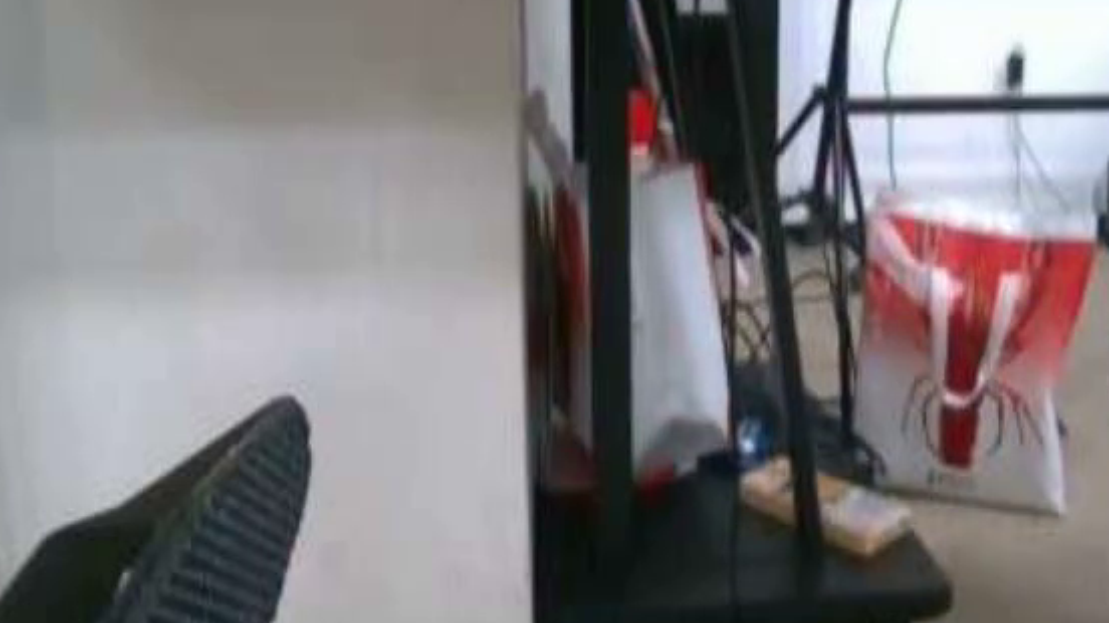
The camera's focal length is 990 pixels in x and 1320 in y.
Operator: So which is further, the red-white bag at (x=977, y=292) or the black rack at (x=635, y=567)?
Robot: the red-white bag
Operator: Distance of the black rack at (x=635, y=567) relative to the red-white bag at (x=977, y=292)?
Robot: approx. 57.0 cm
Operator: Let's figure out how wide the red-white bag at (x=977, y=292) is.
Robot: approx. 25.8 cm
